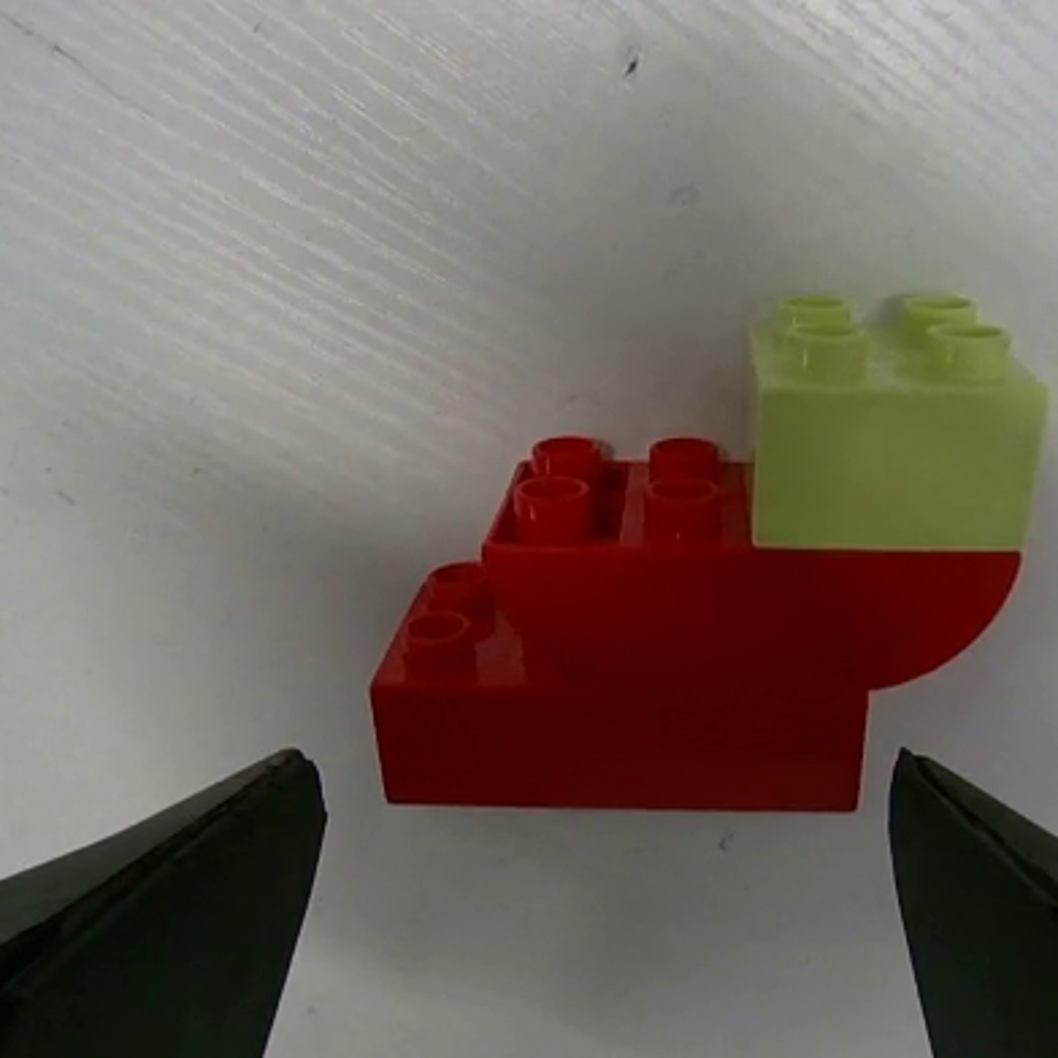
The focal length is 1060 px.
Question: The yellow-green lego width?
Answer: about 3.2 centimetres

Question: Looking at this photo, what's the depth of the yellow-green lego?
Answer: about 11.7 centimetres

